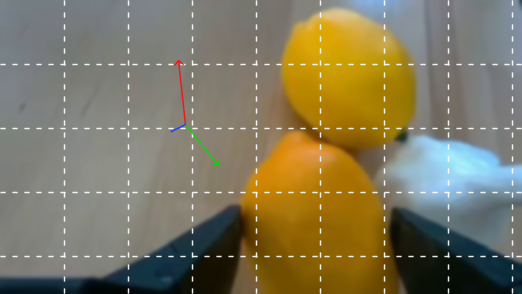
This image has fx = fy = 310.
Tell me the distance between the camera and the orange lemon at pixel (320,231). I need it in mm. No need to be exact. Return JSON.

{"value_mm": 95}

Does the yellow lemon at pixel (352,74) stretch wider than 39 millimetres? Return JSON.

{"value": true}

